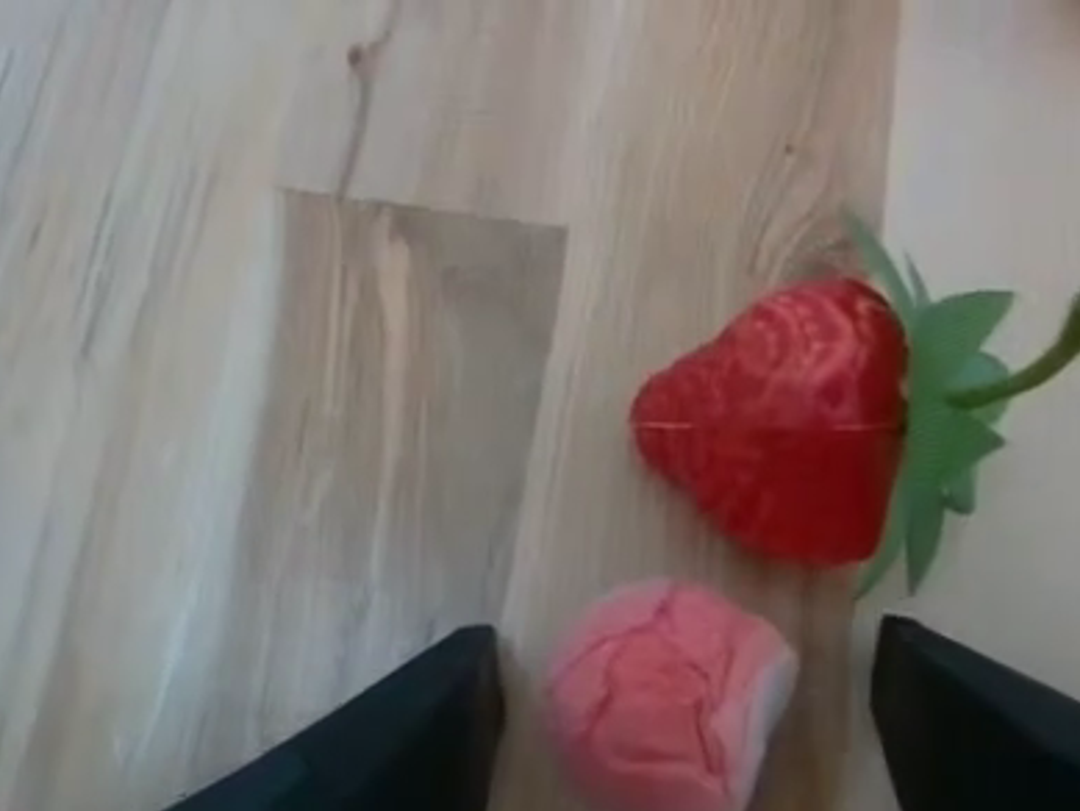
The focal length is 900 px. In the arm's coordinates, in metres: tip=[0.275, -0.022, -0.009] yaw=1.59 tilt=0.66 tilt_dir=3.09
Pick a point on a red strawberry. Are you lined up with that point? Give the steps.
Red strawberry: pixel (767, 423)
Spot straight below the gripper: (677, 663)
Offset right in the picture ≈ 0.007 m
Offset up in the picture ≈ 0.023 m
Picture right, in the arm's axes = (cos(yaw), sin(yaw)) = (cos(1.59), sin(1.59)) = (-0.019, 1.000)
Picture up, in the arm's axes = (-sin(yaw), cos(yaw)) = (-1.000, -0.019)
Move = offset right × picture right + offset up × picture up = 0.007 × (-0.019, 1.000) + 0.023 × (-1.000, -0.019) = (-0.023, 0.007) m
Goal = tip + move = (0.275, -0.022) + (-0.023, 0.007) = (0.252, -0.015) m
Length of the move = √((-0.023)² + 0.007²) = 0.024 m
Lined up (within 0.02 m)? 0.024 ≥ 0.02, so no
